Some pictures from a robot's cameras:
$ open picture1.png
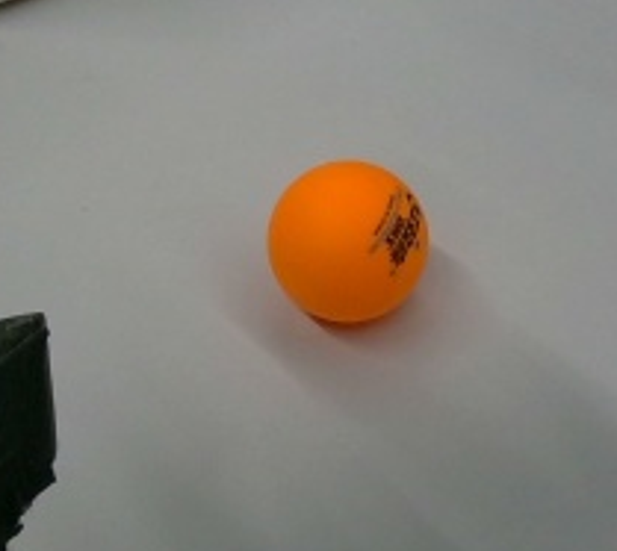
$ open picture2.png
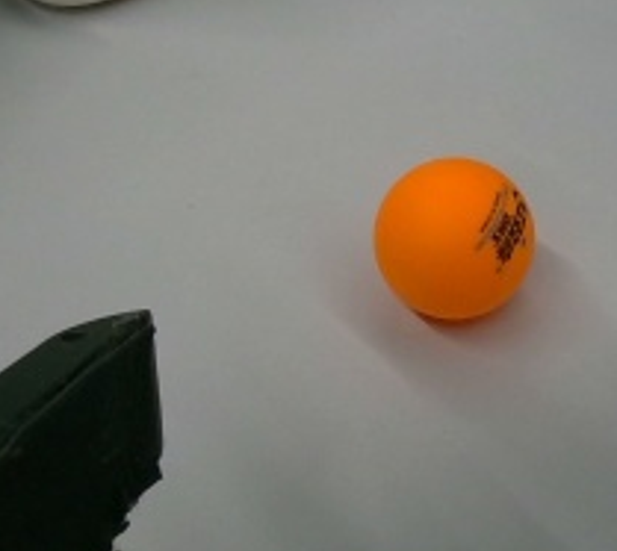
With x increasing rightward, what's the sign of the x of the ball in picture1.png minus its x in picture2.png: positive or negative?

Negative.

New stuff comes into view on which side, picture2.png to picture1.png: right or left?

Right.

